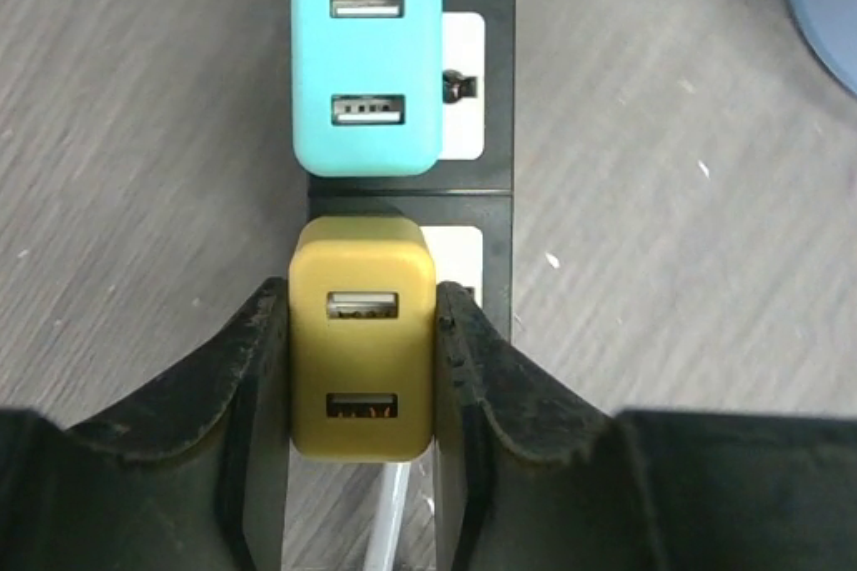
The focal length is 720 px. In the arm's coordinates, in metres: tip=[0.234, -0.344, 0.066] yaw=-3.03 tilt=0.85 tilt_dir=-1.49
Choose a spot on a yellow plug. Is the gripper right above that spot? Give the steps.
Yellow plug: at (363, 372)
Going straight down, the gripper lands at: (357, 295)
Offset right in the image ≈ 0.001 m
Offset up in the image ≈ -0.010 m
Image right, in the arm's axes = (cos(yaw), sin(yaw)) = (cos(-3.03), sin(-3.03)) = (-0.994, -0.111)
Image up, in the arm's axes = (-sin(yaw), cos(yaw)) = (0.111, -0.994)
Move = offset right × image right + offset up × image up = 0.001 × (-0.994, -0.111) + (-0.010) × (0.111, -0.994) = (-0.002, 0.010) m
New position = tip + move = (0.234, -0.344) + (-0.002, 0.010) = (0.232, -0.334) m
Distance to move = √((-0.002)² + 0.010²) = 0.010 m
Lined up (within 0.02 m)? 0.010 < 0.02, so yes
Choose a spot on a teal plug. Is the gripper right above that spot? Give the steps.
Teal plug: at (366, 80)
Going straight down, the gripper lands at: (357, 295)
Offset right in the image ≈ 0.001 m
Offset up in the image ≈ 0.040 m
Image right, in the arm's axes = (cos(yaw), sin(yaw)) = (cos(-3.03), sin(-3.03)) = (-0.994, -0.111)
Image up, in the arm's axes = (-sin(yaw), cos(yaw)) = (0.111, -0.994)
Move = offset right × image right + offset up × image up = 0.001 × (-0.994, -0.111) + 0.040 × (0.111, -0.994) = (0.003, -0.040) m
New position = tip + move = (0.234, -0.344) + (0.003, -0.040) = (0.237, -0.384) m
Distance to move = √(0.003² + (-0.040)²) = 0.040 m
Lined up (within 0.02 m)? 0.040 ≥ 0.02, so no
